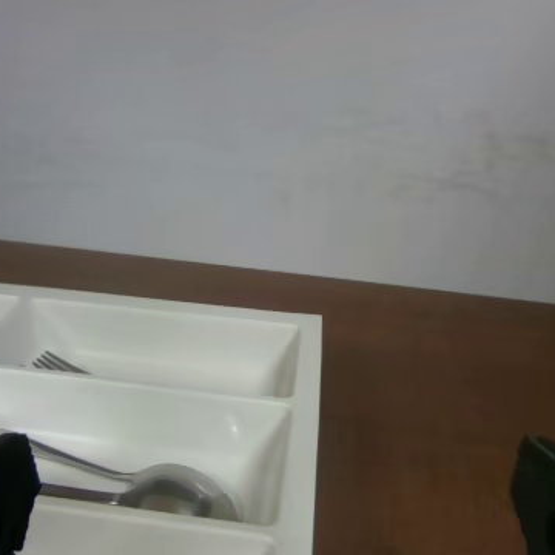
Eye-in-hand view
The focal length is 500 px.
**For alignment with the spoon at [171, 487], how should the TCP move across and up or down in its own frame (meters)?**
In the gripper's own frame, pointing the fingers straight at the spoon at [171, 487] calls for a shift of 0.061 m left and 0.178 m down.

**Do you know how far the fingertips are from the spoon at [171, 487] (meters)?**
The spoon at [171, 487] lies roughly 0.244 m from the fingertips.

